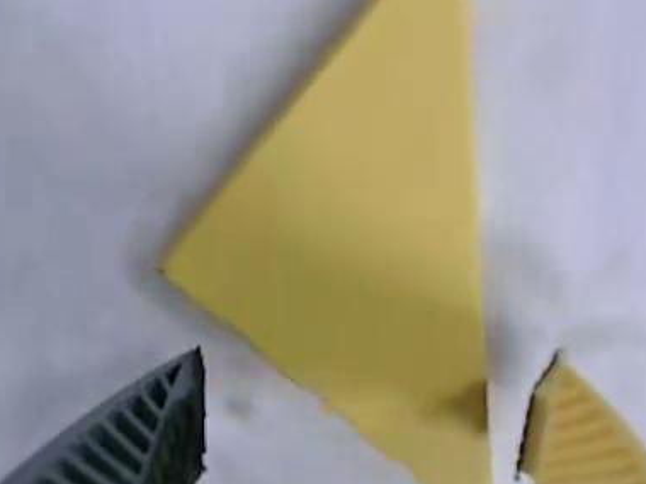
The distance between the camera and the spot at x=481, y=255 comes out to 12.8 cm.
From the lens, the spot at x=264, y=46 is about 12.1 cm away.
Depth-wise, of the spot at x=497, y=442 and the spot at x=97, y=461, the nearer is the spot at x=97, y=461.
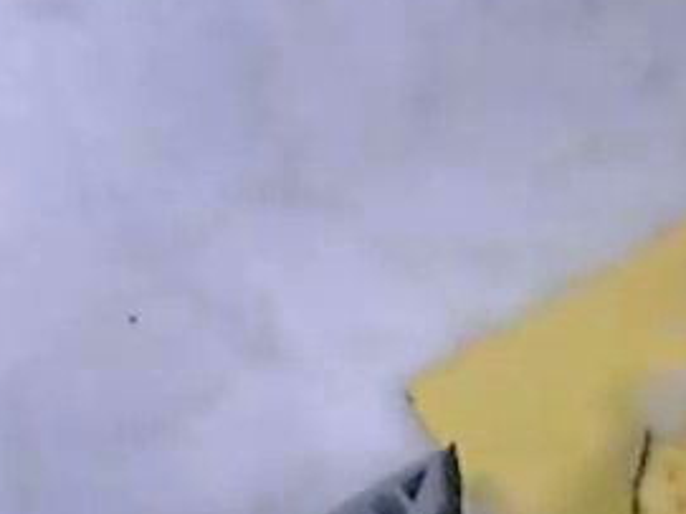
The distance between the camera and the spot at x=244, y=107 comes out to 13.1 cm.
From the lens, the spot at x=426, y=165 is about 12.6 cm away.
